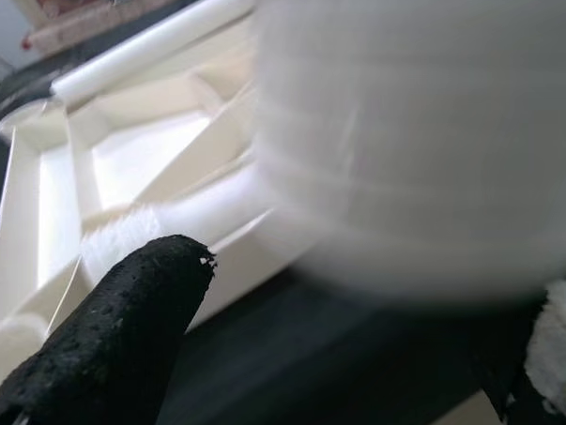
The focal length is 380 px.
does the camera sit more than 20 cm from the spot at <130, 289>
Write 1 for yes and 0 for no.

0

does the camera sit more than 70 cm from the spot at <32, 26>
Write 1 for yes and 0 for no.

1

does the camera sit more than 60 cm from the spot at <171, 69>
Write 1 for yes and 0 for no.

0

